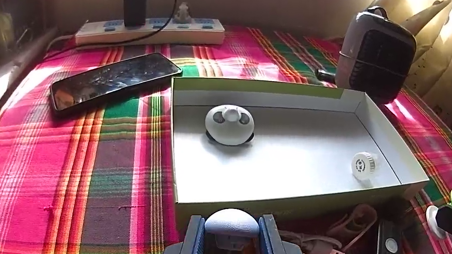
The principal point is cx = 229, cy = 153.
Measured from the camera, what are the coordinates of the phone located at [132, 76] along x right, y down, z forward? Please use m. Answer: (-0.116, -0.096, 0.277)
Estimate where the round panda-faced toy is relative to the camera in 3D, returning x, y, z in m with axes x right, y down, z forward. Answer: (-0.001, -0.029, 0.229)
